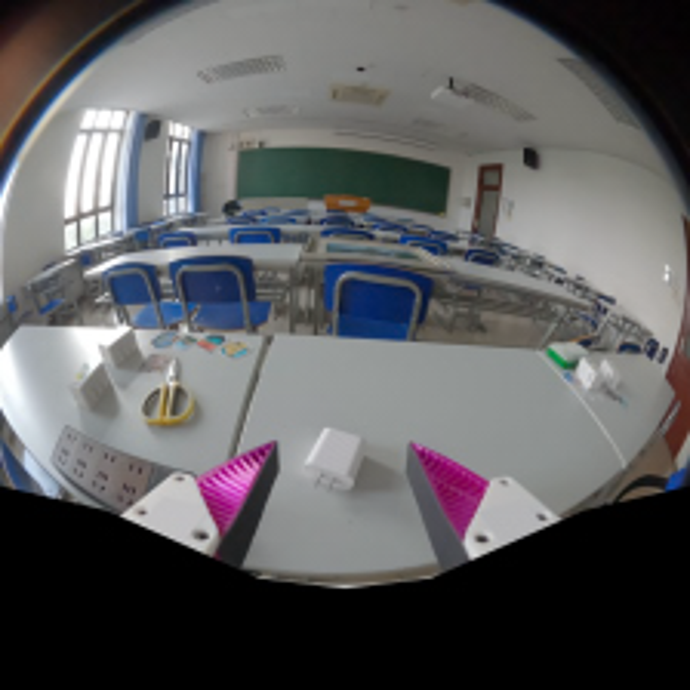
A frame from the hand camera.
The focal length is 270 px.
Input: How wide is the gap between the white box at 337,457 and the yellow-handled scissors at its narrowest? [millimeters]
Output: 165 mm
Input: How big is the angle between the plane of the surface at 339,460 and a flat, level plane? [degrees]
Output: 6 degrees
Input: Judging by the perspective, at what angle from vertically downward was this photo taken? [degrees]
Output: 59 degrees
